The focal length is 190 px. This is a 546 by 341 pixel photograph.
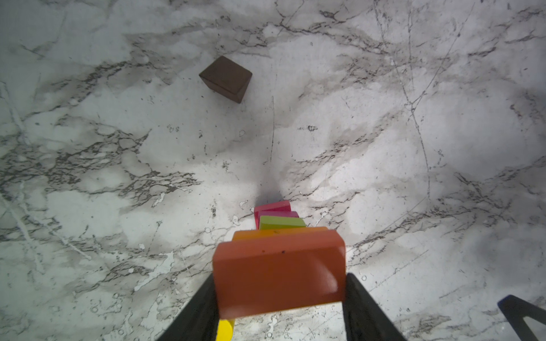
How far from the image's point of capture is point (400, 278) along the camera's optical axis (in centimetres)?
20.4

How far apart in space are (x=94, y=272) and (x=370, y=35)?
1.045ft

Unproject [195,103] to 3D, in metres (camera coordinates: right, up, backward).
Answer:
(-0.074, 0.058, -0.164)

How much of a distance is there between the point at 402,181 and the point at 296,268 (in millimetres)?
159

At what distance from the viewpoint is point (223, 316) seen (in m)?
0.087

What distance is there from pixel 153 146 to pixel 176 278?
11.6 cm

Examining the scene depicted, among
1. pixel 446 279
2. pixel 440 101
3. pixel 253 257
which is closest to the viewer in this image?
pixel 253 257

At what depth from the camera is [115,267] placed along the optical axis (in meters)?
0.172

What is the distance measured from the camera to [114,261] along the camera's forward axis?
0.563ft

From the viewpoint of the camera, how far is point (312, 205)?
0.607 feet

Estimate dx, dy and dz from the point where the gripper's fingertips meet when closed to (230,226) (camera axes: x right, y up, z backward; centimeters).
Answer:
(-4.7, 0.6, -8.5)

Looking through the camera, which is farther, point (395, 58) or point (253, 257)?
point (395, 58)

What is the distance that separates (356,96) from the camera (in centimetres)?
17.8

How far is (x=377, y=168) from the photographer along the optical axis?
188 millimetres

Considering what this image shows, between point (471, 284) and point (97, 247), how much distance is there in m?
0.385

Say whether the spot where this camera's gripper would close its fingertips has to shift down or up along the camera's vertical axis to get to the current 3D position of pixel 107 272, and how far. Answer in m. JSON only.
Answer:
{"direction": "down", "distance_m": 0.031}

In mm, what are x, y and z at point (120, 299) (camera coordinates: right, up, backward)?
(-148, -107, -176)

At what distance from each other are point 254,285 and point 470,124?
0.248 metres

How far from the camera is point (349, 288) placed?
0.285ft

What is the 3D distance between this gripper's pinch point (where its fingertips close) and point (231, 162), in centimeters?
10.9

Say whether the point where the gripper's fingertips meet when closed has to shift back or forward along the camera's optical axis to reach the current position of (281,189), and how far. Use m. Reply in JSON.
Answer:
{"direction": "forward", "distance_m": 0.086}

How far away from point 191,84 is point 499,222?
34.1 cm

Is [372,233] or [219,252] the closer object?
[219,252]

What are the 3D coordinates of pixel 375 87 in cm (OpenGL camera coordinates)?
(8.8, 7.7, -17.9)

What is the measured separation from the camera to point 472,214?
205 mm

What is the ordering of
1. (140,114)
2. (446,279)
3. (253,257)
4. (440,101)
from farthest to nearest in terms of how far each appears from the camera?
1. (446,279)
2. (440,101)
3. (140,114)
4. (253,257)
